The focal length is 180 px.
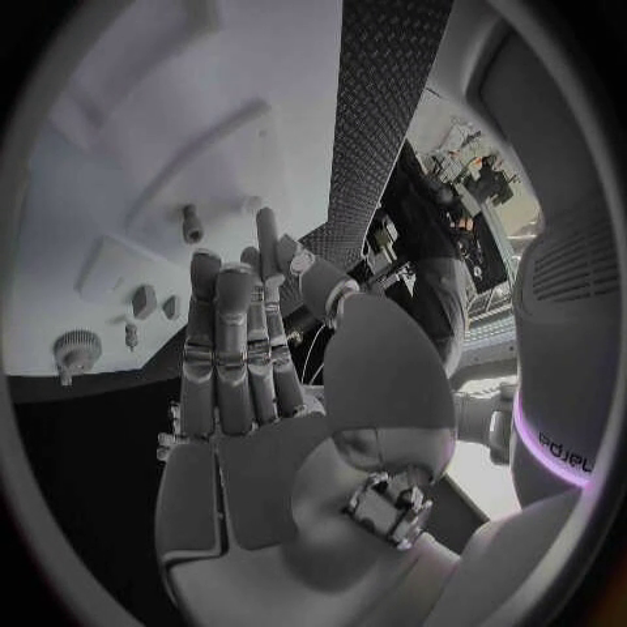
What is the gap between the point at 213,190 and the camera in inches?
3.81

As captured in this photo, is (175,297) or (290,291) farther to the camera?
(290,291)

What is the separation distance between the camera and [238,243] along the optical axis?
0.536 feet

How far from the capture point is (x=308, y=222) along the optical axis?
0.692ft

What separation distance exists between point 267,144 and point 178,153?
0.185 feet

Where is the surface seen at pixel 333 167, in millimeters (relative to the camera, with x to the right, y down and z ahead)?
(26, -118, 154)

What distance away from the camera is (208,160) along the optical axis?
78mm

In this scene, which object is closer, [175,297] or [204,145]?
[204,145]

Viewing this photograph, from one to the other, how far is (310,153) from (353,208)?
5.76 inches

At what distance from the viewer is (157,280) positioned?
4.82 inches

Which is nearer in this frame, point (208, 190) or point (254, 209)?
point (208, 190)

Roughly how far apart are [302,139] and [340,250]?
0.281 metres

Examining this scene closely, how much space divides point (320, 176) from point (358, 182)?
0.074m

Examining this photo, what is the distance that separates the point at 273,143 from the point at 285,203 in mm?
61

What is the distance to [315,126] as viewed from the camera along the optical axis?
3.94 inches

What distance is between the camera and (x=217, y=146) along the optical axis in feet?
0.247

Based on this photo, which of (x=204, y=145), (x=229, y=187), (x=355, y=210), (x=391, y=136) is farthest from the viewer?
(x=355, y=210)

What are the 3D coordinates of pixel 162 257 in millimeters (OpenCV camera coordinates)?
(-119, -35, 111)

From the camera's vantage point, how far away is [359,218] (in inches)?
11.56

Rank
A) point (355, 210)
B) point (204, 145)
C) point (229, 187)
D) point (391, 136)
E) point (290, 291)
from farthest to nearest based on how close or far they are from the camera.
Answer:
point (290, 291) → point (355, 210) → point (391, 136) → point (229, 187) → point (204, 145)

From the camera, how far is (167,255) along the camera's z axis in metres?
0.113

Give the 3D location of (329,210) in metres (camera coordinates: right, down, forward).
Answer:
(0.029, -0.110, 0.221)

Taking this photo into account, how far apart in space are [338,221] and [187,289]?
226mm
